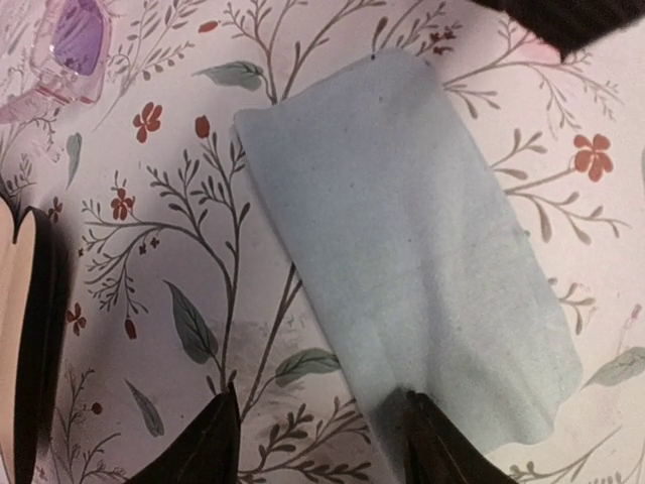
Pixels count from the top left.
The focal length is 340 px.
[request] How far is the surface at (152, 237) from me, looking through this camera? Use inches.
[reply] 4.7 in
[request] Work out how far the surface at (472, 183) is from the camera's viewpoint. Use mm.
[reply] 97 mm
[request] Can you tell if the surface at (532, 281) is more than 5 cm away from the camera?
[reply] Yes
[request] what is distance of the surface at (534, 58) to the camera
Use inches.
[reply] 3.7 in
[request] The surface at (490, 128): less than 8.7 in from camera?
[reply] Yes
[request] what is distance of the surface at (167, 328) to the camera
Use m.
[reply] 0.115 m
